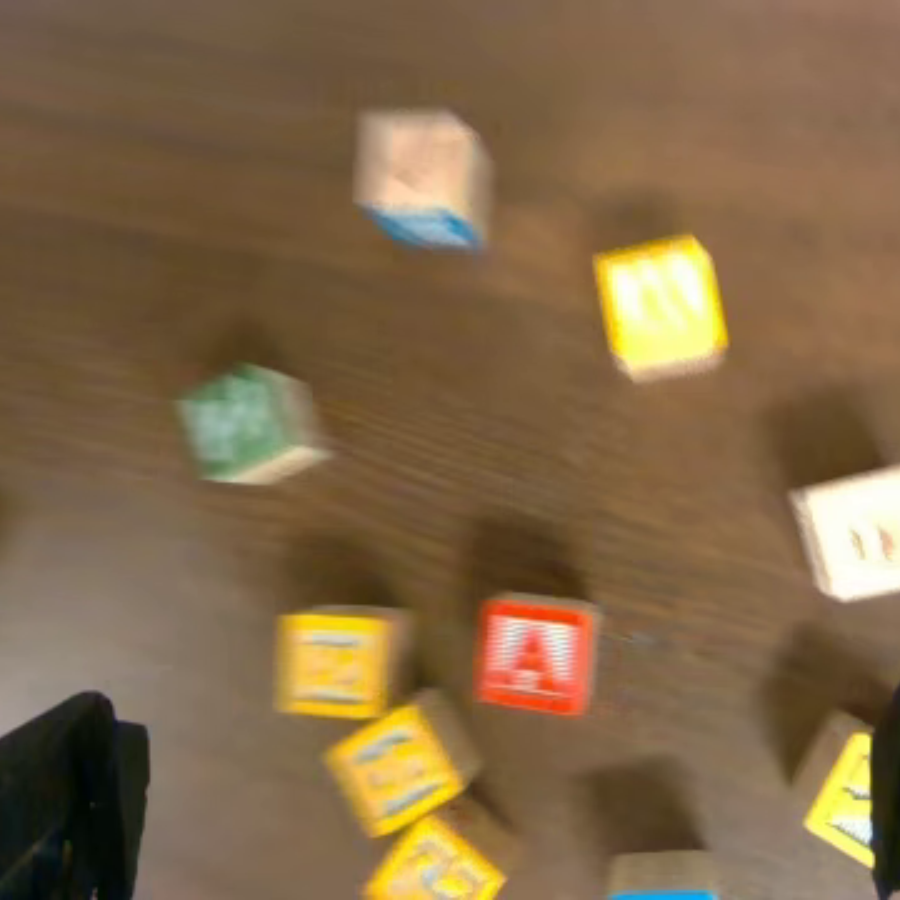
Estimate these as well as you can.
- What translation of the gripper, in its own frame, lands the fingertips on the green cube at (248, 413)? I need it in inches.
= 2.9 left / 1.3 down / 7.2 forward
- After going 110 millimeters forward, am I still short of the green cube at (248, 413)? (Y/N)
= Y
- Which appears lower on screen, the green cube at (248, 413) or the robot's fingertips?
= the robot's fingertips
